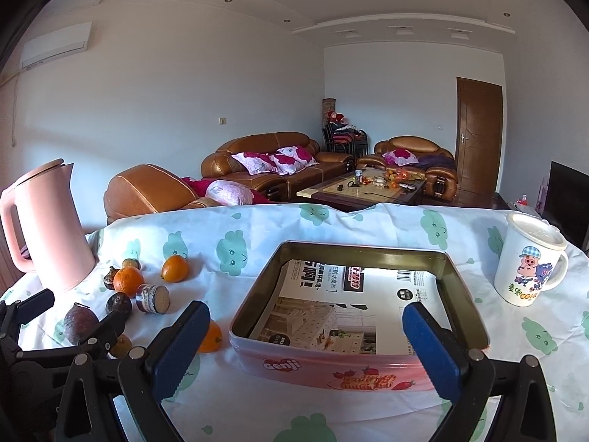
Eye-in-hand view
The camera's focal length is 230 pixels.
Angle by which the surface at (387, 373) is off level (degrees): 86
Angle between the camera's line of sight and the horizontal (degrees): 24
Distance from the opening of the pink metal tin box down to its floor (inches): 1.7
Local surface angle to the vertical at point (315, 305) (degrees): 90
